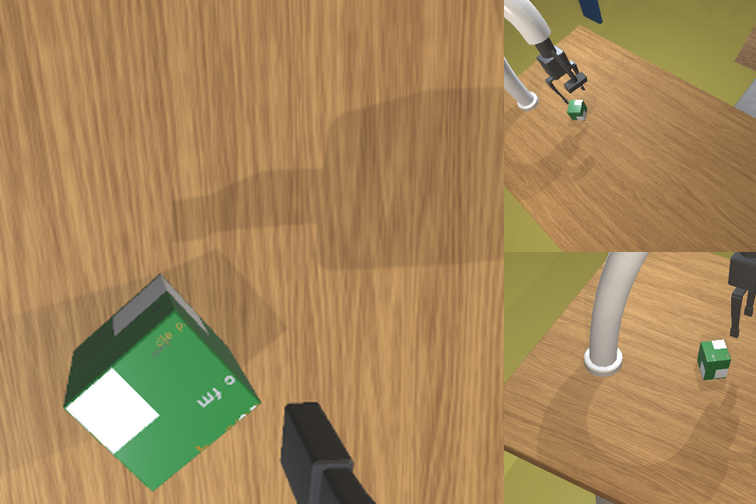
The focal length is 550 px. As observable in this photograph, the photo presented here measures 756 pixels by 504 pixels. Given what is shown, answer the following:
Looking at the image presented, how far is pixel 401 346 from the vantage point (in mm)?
314

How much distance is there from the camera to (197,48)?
260 millimetres

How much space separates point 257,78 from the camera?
0.269 metres

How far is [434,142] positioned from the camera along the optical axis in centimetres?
29.7

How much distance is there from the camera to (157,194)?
0.267m

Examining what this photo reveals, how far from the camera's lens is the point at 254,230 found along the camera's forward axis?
28.2cm

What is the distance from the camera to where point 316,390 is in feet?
1.007

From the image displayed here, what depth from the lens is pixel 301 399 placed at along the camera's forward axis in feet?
1.003
